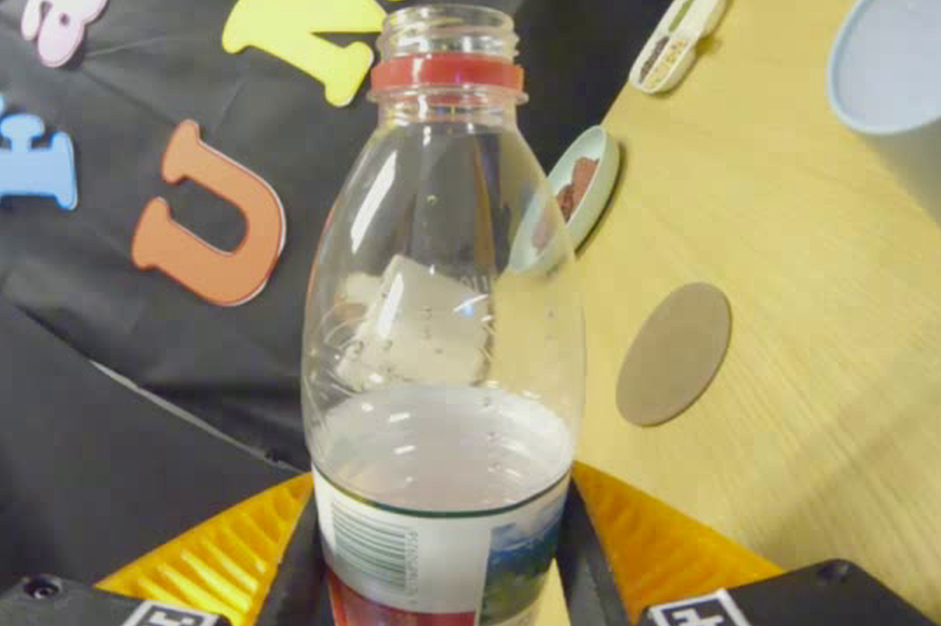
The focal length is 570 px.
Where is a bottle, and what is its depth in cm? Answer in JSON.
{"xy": [445, 341], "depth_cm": 9.8}
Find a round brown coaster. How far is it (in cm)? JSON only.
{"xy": [670, 364], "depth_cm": 34.4}
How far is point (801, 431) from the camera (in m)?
0.22
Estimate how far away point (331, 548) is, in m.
0.11
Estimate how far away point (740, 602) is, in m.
0.06
